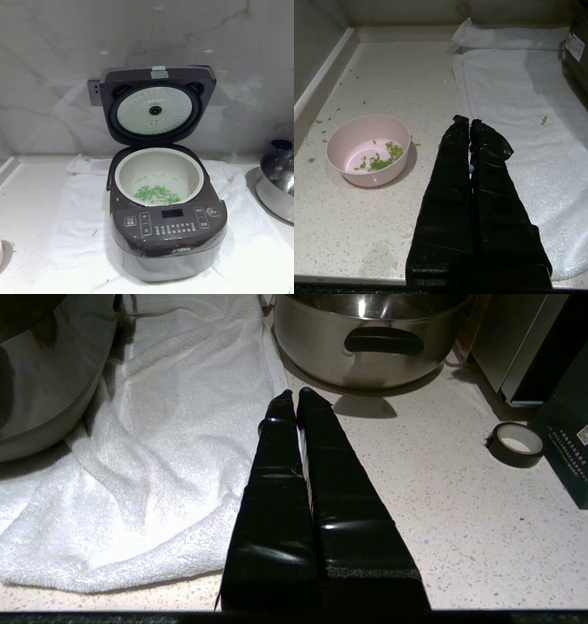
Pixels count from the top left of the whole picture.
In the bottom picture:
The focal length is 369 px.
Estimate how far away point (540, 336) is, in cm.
36.3
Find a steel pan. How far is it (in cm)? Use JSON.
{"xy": [370, 307], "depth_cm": 56.1}
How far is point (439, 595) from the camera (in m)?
0.30
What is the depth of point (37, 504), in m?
0.35
